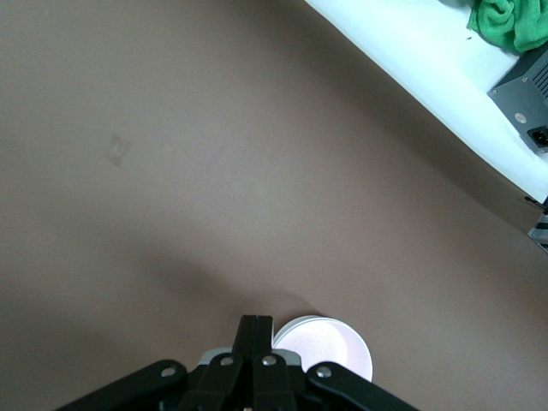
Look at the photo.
Out of point [261, 317] and point [232, 322], closest to the camera is point [261, 317].
The real-world distance between point [3, 235] and point [232, 322] is approximately 10.3 in.
Relative to the camera, point [102, 48] sits at a depth of 14.2 in.
Point [3, 235] is at a depth of 13.7 in.
Straight-line distance, point [102, 48] to point [261, 317]: 14.1 in.
Point [147, 152] appears at a camera distance of 14.6 in.
